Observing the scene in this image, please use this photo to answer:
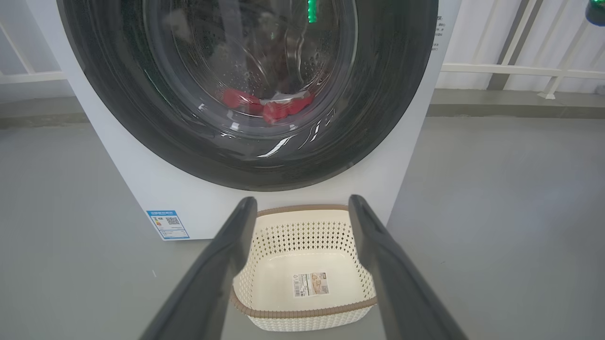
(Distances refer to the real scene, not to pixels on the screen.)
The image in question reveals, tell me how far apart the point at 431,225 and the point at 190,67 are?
27.56 inches

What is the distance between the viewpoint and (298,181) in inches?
16.59

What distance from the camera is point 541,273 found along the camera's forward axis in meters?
0.52

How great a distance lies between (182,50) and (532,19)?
1.60 metres

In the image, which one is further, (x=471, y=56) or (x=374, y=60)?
(x=471, y=56)

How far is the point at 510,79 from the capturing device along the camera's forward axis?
4.150 feet

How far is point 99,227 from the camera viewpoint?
65.1 cm

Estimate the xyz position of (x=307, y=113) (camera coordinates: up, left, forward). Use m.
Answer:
(0.095, -0.013, 0.423)

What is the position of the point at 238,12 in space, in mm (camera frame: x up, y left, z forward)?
(224, 92, 332)

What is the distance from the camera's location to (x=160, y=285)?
521 mm

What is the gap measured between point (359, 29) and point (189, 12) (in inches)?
10.28

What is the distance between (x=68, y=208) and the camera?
71.3cm

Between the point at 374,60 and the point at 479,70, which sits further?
the point at 479,70

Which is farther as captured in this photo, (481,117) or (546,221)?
(481,117)

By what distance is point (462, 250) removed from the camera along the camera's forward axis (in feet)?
1.89

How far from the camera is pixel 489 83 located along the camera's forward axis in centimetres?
134.8

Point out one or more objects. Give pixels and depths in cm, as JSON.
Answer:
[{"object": "washing machine door", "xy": [118, 108], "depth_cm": 33.0}]

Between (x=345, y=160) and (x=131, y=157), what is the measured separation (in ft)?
1.30
